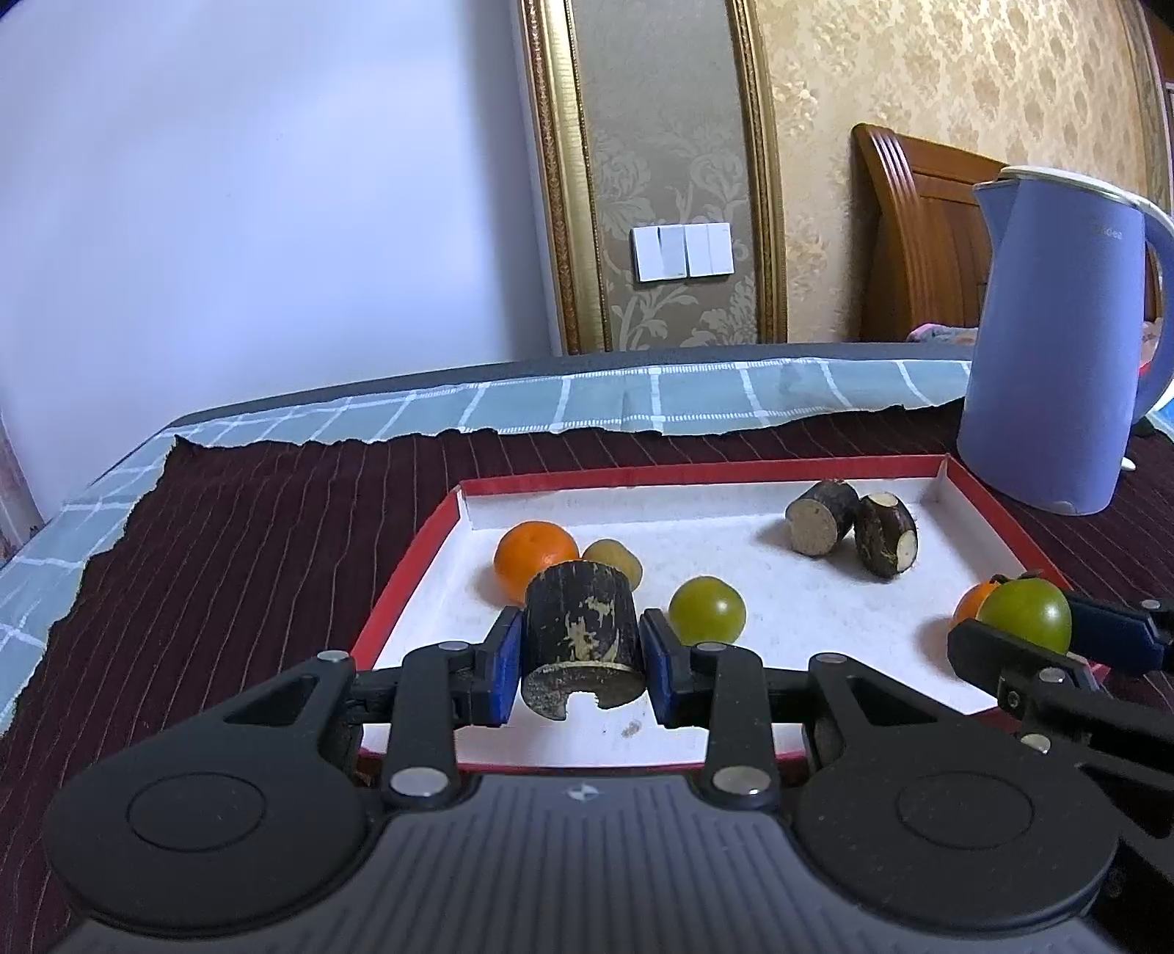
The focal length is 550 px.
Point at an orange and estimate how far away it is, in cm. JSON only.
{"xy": [536, 544], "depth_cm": 26.3}
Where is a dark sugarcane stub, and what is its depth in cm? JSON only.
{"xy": [580, 641], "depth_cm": 13.0}
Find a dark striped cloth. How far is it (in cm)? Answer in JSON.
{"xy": [258, 558], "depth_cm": 33.7}
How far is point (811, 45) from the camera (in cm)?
72.5
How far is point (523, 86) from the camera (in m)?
0.680
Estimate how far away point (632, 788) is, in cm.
5.9
